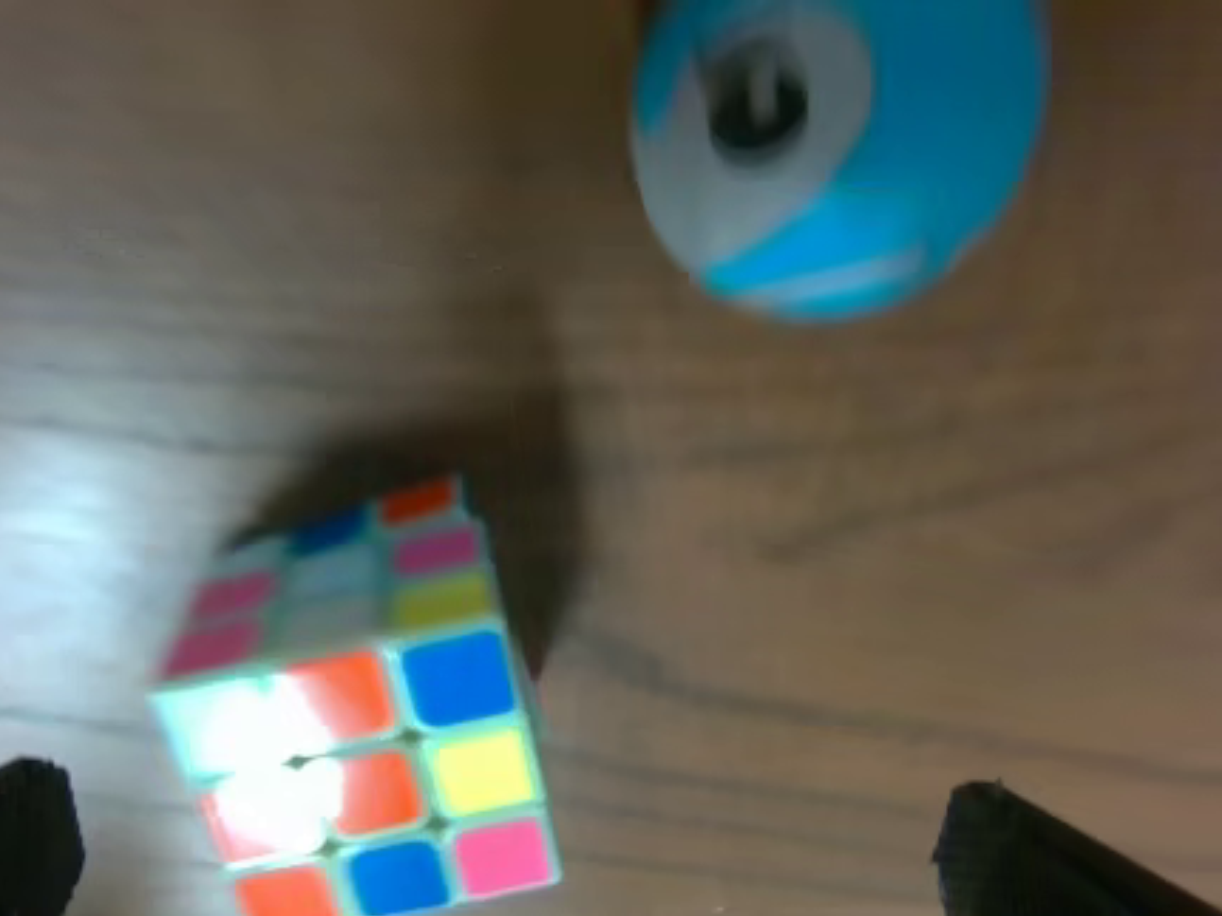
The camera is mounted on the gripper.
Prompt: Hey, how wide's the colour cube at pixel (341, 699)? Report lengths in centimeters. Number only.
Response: 5.7

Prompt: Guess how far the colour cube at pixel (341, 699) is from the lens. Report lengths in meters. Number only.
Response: 0.142

